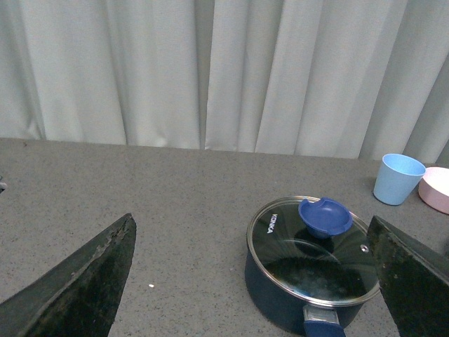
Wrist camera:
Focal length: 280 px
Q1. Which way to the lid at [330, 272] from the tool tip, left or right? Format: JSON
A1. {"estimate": "right"}

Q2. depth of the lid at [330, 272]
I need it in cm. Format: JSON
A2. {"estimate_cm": 31.5}

